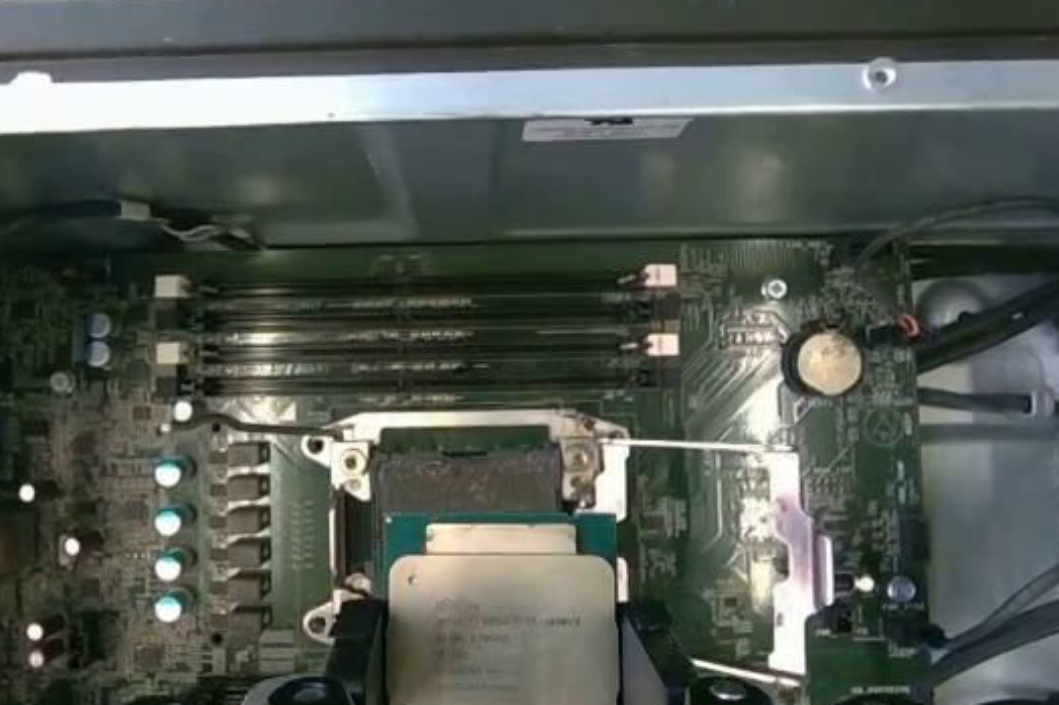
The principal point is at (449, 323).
pos of the round coin battery relative to cam, x right, y down, z forward, in m
Answer: (0.115, 0.011, 0.247)
